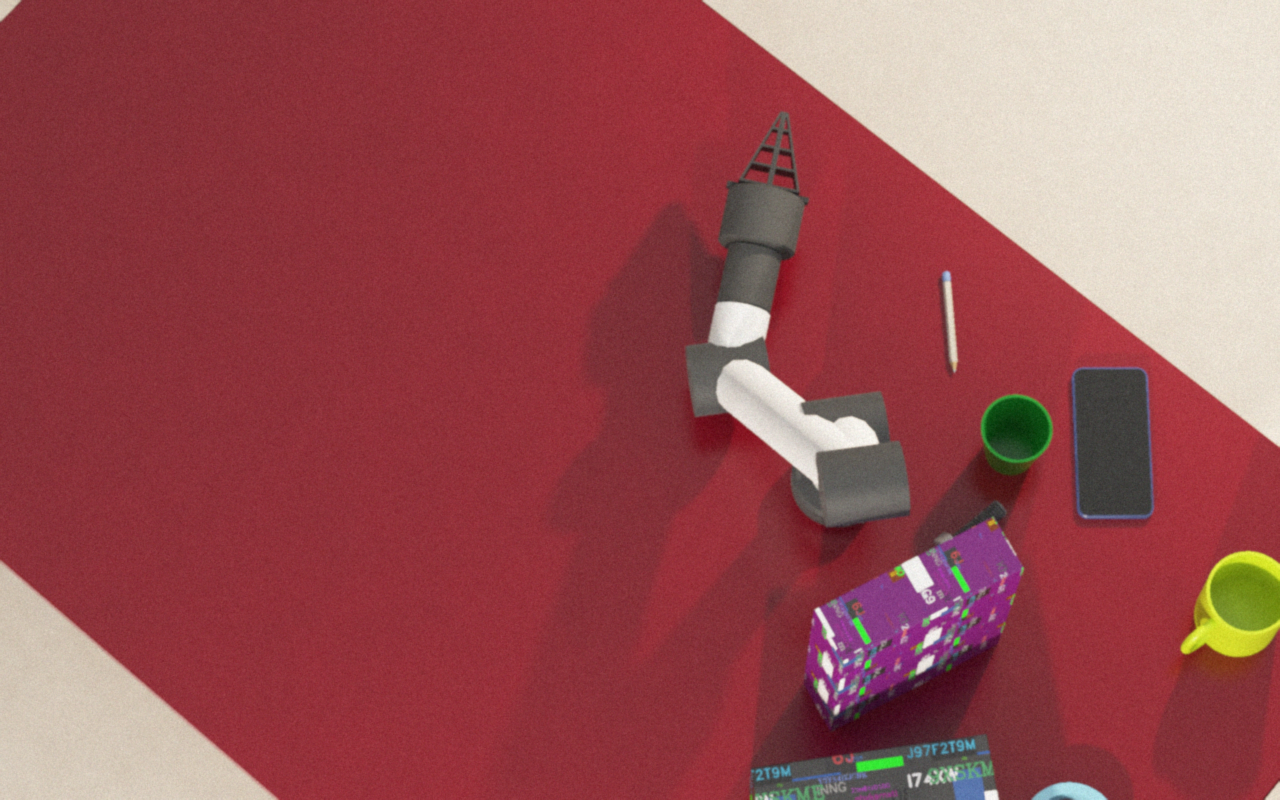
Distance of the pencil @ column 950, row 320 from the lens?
12.4 feet.
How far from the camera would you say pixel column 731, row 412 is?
12.0 feet.
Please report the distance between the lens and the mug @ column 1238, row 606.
12.1 feet.
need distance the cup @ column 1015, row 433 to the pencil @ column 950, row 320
0.5 feet.
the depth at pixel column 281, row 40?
12.8 feet.
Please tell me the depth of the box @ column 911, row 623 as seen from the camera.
11.1 feet.
